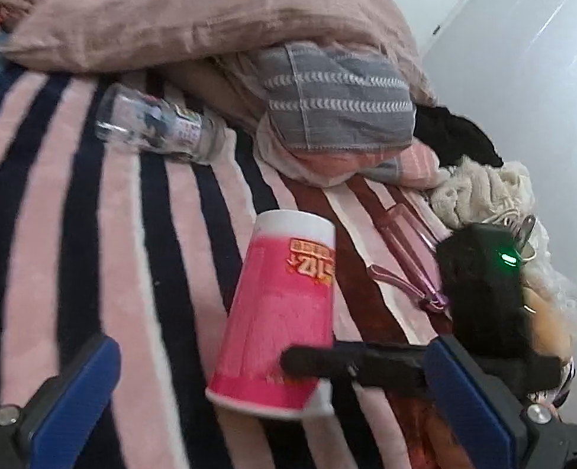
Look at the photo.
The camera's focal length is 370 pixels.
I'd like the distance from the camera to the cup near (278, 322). 20.8 cm
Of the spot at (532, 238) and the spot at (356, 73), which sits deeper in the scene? the spot at (532, 238)
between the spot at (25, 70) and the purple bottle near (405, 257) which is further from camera the purple bottle near (405, 257)
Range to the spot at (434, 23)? 267.4 cm
